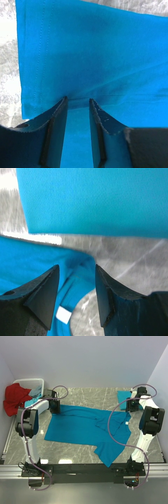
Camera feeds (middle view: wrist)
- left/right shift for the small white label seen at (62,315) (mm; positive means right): -24
